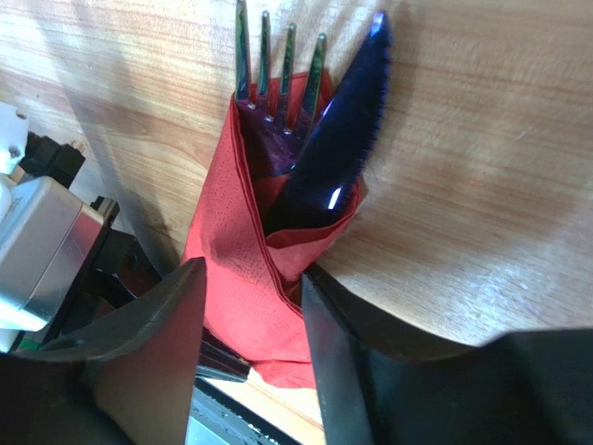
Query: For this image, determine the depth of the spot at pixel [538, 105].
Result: The camera is 7.9 cm from the spot at pixel [538, 105].
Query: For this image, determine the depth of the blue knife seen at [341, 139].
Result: The camera is 10.1 cm from the blue knife seen at [341, 139].
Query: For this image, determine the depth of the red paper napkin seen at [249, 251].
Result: The camera is 13.3 cm from the red paper napkin seen at [249, 251].
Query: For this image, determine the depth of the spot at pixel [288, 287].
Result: The camera is 14.3 cm from the spot at pixel [288, 287].
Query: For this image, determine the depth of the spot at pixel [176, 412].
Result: The camera is 8.6 cm from the spot at pixel [176, 412].
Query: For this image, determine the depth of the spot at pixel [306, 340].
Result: The camera is 17.7 cm from the spot at pixel [306, 340].
